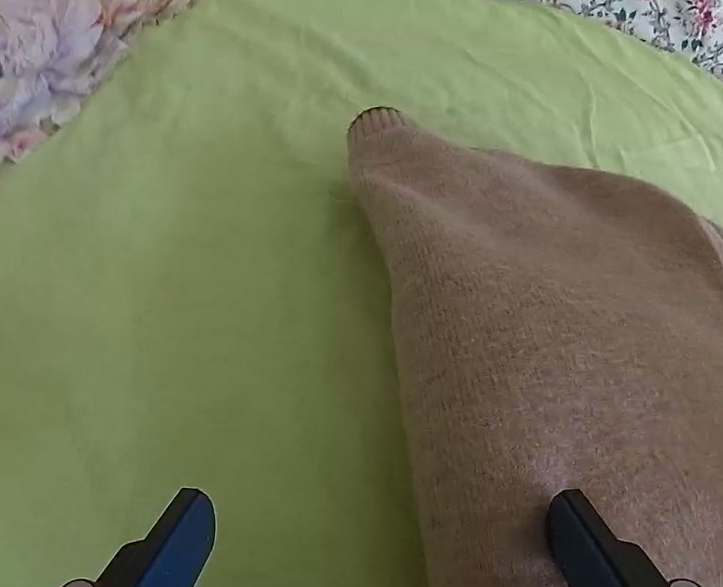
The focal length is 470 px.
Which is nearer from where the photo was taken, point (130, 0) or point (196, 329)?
point (196, 329)

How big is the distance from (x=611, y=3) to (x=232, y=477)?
0.57m

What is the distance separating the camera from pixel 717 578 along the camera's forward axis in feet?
0.30

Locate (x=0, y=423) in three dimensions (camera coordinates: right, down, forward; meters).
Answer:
(-0.160, 0.049, 0.157)

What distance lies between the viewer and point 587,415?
124mm

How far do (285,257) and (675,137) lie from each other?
37.9 cm

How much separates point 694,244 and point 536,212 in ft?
0.28

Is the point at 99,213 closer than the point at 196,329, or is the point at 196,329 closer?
the point at 196,329

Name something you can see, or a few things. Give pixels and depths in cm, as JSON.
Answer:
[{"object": "green sheet", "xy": [120, 350], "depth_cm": 18.8}, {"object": "folded beige knit sweater", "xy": [581, 387], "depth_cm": 13.0}]

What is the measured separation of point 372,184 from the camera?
0.20 metres

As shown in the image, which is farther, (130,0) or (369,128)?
(130,0)

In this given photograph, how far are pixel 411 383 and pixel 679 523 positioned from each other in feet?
0.32

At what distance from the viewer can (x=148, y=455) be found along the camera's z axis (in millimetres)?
159

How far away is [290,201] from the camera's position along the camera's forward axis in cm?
26.1

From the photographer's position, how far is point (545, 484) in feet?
0.36

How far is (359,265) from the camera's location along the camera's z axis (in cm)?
23.3

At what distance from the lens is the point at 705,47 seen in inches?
15.66

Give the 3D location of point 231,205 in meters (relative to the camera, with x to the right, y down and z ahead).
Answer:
(-0.072, -0.051, 0.256)
